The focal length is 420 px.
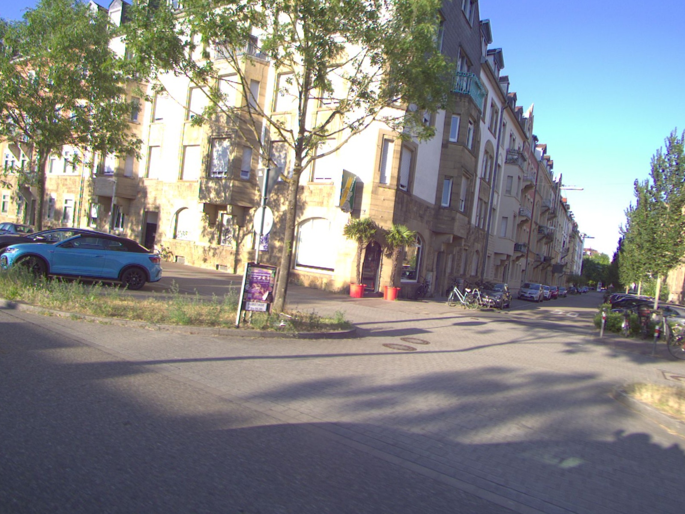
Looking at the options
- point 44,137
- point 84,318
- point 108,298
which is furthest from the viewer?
point 44,137

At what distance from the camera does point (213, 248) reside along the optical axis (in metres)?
24.4

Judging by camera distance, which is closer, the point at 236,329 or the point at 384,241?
the point at 236,329

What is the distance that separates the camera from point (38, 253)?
12318 millimetres

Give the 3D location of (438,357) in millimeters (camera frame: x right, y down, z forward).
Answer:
(2028, 2026, 8796)

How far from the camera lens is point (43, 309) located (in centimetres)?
753

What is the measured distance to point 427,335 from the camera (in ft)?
38.3

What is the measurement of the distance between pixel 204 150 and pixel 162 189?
17.6 ft

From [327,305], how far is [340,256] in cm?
440

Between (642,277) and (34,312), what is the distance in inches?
1276

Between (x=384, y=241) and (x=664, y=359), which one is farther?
(x=384, y=241)

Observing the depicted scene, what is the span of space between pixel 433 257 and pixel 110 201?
22.7 meters

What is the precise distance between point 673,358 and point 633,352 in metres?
0.97

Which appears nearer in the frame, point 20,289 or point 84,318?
point 84,318

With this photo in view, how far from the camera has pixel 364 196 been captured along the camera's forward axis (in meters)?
19.2

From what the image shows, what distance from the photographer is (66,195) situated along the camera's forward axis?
111 feet

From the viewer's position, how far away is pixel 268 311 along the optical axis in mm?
8485

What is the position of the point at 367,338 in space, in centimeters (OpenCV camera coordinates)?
(62, 188, 1003)

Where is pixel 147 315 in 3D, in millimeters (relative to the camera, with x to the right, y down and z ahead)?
(-3621, 1057, 7907)

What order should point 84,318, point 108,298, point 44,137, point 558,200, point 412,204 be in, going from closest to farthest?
point 84,318 < point 108,298 < point 44,137 < point 412,204 < point 558,200

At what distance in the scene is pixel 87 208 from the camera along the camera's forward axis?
105ft

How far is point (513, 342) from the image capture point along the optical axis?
1179 cm

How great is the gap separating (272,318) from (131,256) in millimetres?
7164
